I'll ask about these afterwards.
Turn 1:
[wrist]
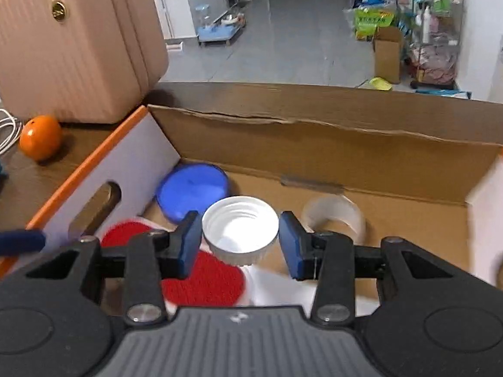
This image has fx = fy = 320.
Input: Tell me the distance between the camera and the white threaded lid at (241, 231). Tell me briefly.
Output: About 130 mm.
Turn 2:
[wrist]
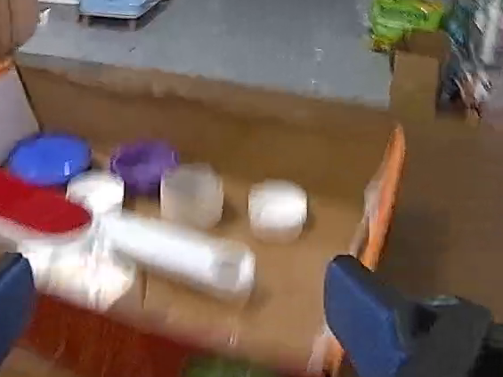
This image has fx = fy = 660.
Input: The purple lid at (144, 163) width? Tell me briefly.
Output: Around 46 mm across.
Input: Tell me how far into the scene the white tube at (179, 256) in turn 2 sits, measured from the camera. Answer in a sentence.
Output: That's 392 mm.
